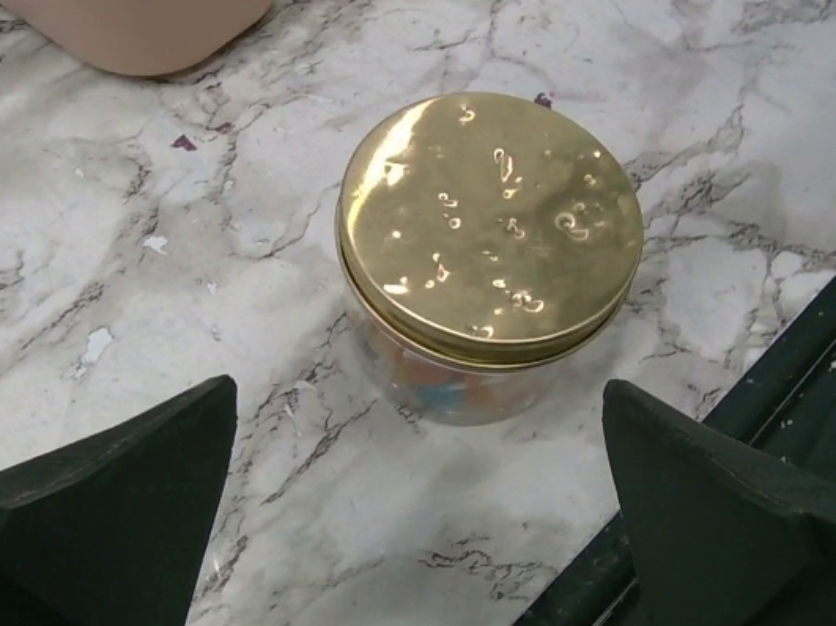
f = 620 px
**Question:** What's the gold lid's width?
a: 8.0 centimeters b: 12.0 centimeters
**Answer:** a

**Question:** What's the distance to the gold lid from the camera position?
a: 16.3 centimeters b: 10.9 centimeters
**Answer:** a

